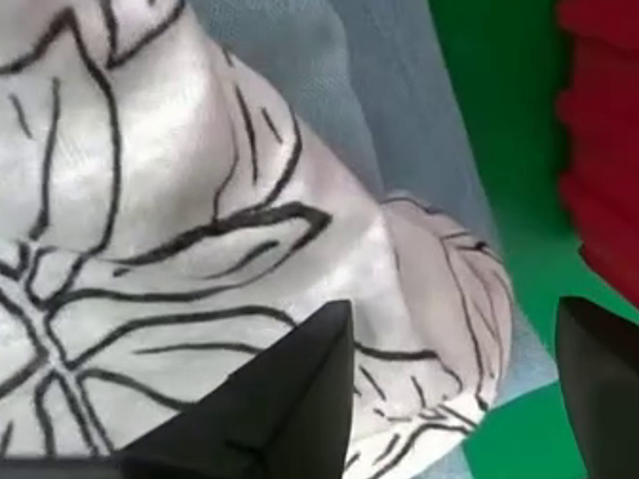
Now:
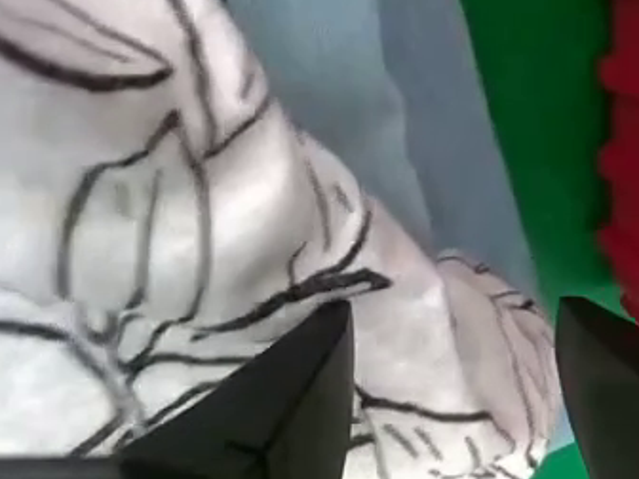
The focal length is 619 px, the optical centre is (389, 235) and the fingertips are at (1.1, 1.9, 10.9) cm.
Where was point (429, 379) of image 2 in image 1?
[370, 315]
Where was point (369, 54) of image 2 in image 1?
out of view
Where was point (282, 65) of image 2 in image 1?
out of view
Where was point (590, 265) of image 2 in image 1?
[551, 215]
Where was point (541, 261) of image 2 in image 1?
[497, 206]
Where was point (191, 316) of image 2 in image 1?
[102, 246]
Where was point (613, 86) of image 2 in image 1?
[572, 27]
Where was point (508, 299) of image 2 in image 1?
[459, 239]
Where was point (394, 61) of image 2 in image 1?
out of view
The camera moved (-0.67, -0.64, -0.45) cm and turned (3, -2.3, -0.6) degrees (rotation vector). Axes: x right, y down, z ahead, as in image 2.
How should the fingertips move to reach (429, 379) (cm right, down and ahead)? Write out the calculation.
Same point in image 1: (370, 315)
Lens distortion: small
With the camera's turn undone = (370, 315) rotated by (-3, 2.3, 0.6) degrees = (394, 348)
Parallax in x = 394 - 429 = -35 px
Pixels from centre = 394 - 389 = 5 px
Depth = (focal length * move right - pixels from centre * move ahead) / parallax = (619 * (-0.67) - 5 * (-0.45)) / (-35) = (-414.73 - (-2.25)) / (-35) = -412.48 / (-35) = 11.8 cm
Right of the camera = (x - centre x) * depth / focal length = (429 - 389) * 11.8 / 619 = 0.8 cm
Down from the camera = (y - centre y) * depth / focal length = (379 - 235) * 11.8 / 619 = 2.7 cm
From the fingertips = (right, down, depth) - fingertips = (0.8, 2.7, 11.8) - (1.1, 1.9, 10.9) = (-0.3, 0.8, 0.9) cm
Would closing now pinch that exact spot? maybe
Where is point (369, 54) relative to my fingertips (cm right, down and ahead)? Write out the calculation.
Same point in image 1: out of view, so can't triangulate
Depth: about 11.9 cm
Right of the camera = (x - centre x) * depth / focal length = (369 - 389) * 11.9 / 619 = -0.4 cm
Down from the camera = (y - centre y) * depth / focal length = (54 - 235) * 11.9 / 619 = -3.5 cm
From the fingertips = (right, down, depth) - fingertips = (-0.4, -3.5, 11.9) - (1.1, 1.9, 10.9) = (-1.5, -5.4, 1.0) cm
Would closing now pinch that exact spot? no
